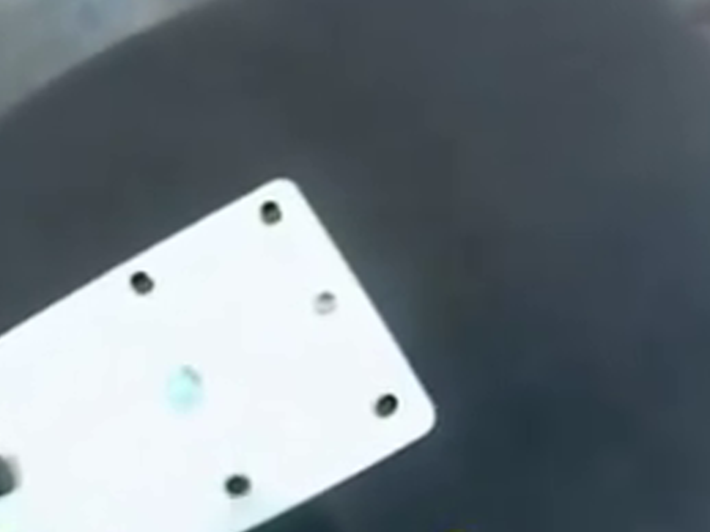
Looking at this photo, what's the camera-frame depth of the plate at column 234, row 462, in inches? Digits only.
10.4
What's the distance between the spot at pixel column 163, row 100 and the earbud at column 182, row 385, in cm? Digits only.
19.7
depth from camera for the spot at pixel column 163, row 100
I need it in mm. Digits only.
364
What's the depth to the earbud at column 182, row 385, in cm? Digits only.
27.9
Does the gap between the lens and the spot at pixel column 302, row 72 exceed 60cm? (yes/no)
no
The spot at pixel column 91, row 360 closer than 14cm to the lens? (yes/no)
no
